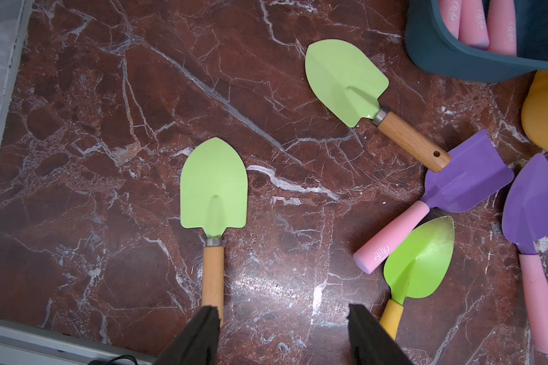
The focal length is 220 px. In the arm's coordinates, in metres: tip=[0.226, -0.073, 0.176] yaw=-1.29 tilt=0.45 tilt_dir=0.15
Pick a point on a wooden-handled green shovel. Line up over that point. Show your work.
Wooden-handled green shovel: pixel (214, 185)
Spot straight below the gripper: (273, 233)
Offset right in the image: about -0.067 m
Offset up in the image: about 0.054 m
Image right, in the arm's axes = (cos(yaw), sin(yaw)) = (cos(-1.29), sin(-1.29)) = (0.277, -0.961)
Image up, in the arm's axes = (-sin(yaw), cos(yaw)) = (0.961, 0.277)
Move = offset right * image right + offset up * image up = -0.067 * (0.277, -0.961) + 0.054 * (0.961, 0.277) = (0.033, 0.079) m
Goal = tip + move = (0.226, -0.073) + (0.033, 0.079) = (0.259, 0.006) m
Distance to move = sqrt(0.033^2 + 0.079^2) = 0.086 m
Lined up already (within 0.02 m)? 0.086 >= 0.02, so no
